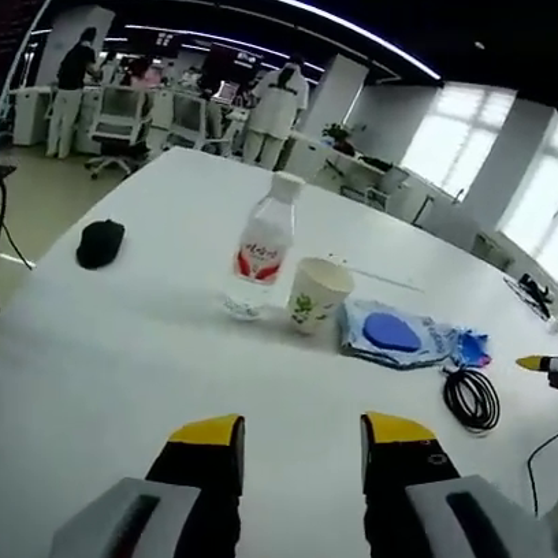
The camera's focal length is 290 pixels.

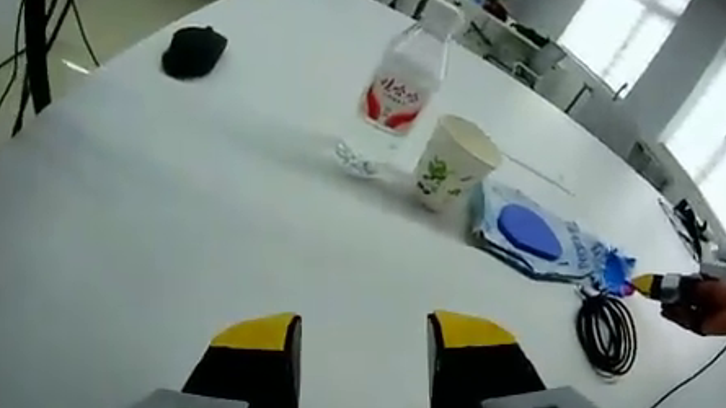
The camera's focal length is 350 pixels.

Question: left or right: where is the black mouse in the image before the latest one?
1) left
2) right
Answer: 1

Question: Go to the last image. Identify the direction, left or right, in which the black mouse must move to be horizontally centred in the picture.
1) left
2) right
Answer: 2

